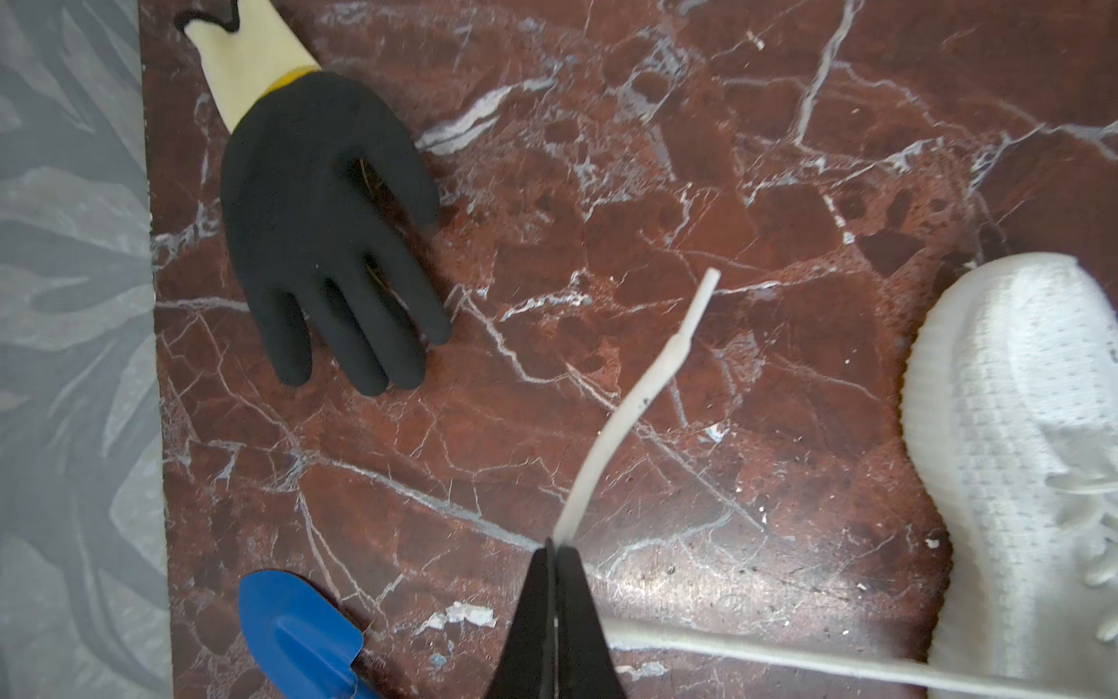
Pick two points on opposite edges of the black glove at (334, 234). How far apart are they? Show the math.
Real size ≈ 12.1 cm
Endpoints: (230, 252), (435, 218)
Size in the image = √((435 − 230)² + (252 − 218)²) = 208 px
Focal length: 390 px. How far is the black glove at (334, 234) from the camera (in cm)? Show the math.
Distance = focal length × real size / size in the image = 390 × 12.1 / 208 = 22.7 cm
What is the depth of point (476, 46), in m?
0.24
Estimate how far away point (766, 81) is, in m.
0.21
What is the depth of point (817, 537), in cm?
21.7
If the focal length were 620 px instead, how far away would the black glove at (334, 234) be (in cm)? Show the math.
Distance = focal length × real size / size in the image = 620 × 12.1 / 208 = 36.1 cm
